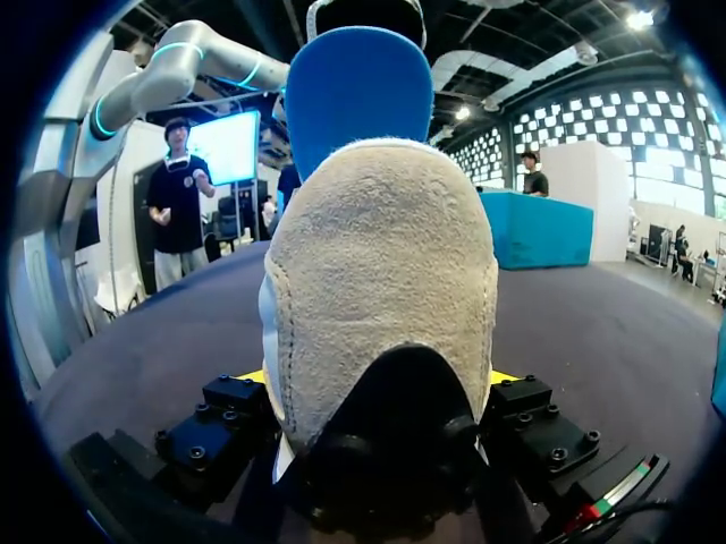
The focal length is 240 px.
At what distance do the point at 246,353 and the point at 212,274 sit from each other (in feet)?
1.099

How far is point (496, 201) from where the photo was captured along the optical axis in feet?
1.278

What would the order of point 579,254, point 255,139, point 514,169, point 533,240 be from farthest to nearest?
point 514,169 > point 255,139 > point 579,254 > point 533,240

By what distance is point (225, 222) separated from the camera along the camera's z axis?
10.234 feet

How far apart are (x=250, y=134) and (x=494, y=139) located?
21.038 ft

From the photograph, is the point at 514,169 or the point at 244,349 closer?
the point at 244,349

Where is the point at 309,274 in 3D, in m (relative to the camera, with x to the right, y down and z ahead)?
(-0.017, -0.001, 0.058)

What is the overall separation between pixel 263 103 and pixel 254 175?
4.303 m

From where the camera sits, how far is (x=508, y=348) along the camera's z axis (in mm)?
169

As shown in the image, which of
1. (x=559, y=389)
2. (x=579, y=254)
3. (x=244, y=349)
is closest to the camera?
(x=559, y=389)

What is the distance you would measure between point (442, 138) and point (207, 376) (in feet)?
25.826

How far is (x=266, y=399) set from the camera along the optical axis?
0.075 metres

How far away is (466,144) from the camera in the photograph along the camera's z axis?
6155mm

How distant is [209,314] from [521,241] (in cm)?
49.2

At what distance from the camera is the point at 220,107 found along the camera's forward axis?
3.571m

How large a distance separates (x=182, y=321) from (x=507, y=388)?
0.310m

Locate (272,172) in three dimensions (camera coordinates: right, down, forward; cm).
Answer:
(-267.0, -266.4, 517.7)

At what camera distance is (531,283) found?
31.2 cm

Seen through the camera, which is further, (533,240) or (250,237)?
(250,237)

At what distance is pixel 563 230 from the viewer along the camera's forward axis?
14.96 inches

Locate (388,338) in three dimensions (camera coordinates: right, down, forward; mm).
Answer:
(2, 14, 55)

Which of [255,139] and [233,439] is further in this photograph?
[255,139]

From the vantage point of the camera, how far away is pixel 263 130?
4.556m
